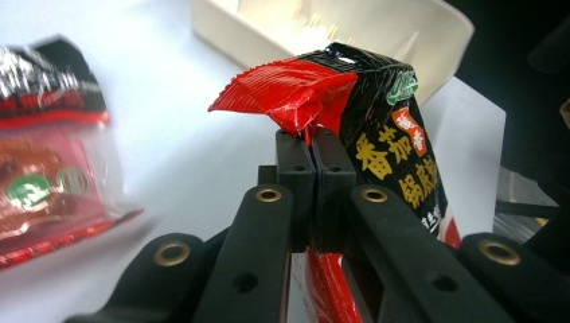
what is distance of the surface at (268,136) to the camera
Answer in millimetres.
245 millimetres
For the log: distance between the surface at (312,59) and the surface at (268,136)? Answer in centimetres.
12.8 centimetres
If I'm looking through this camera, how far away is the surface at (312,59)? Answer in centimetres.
12.2 centimetres
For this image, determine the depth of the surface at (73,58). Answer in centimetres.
20.0 centimetres
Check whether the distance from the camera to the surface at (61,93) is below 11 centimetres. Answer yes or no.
No
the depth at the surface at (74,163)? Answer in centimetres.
17.0 centimetres
